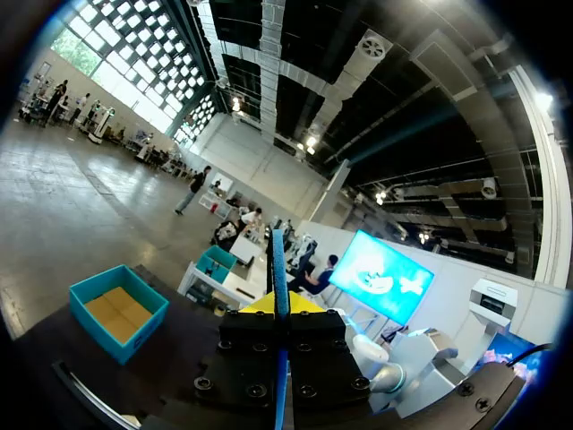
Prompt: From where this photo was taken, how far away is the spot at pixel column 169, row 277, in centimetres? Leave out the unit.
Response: 222.1

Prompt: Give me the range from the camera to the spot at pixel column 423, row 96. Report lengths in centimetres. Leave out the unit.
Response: 226.1

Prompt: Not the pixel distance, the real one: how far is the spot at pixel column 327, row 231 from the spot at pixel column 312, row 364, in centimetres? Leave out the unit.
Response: 552.9

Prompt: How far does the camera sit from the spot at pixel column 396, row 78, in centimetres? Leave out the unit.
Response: 238.5

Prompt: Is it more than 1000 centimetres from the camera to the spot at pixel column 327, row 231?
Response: no

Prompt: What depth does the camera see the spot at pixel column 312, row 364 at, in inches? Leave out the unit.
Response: 2.1

